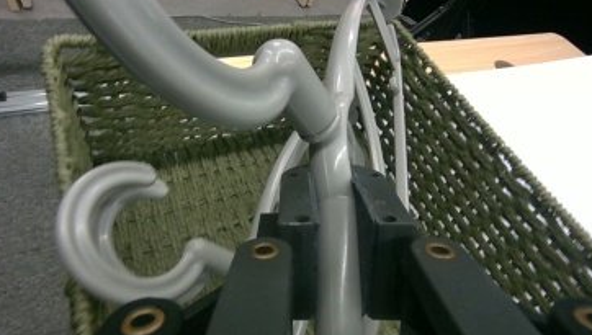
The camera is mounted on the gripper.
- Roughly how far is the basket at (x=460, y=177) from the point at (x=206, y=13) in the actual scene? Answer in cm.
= 156.9
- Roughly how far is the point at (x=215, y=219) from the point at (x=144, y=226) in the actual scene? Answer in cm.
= 5.1
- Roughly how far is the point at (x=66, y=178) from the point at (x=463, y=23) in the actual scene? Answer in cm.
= 167.2
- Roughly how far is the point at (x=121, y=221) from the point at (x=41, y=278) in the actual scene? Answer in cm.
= 78.4
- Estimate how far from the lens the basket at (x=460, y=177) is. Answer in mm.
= 268
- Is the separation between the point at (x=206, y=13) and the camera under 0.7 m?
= Nope.
